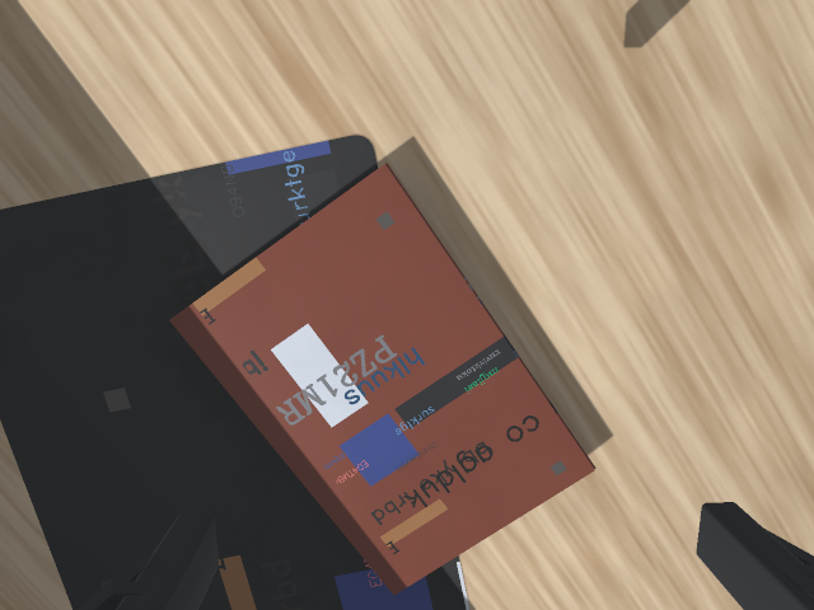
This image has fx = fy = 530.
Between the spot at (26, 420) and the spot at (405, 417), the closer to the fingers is the spot at (405, 417).
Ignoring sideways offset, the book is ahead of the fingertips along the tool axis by thirteen centimetres.
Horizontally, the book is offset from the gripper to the left.
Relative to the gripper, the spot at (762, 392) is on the right.
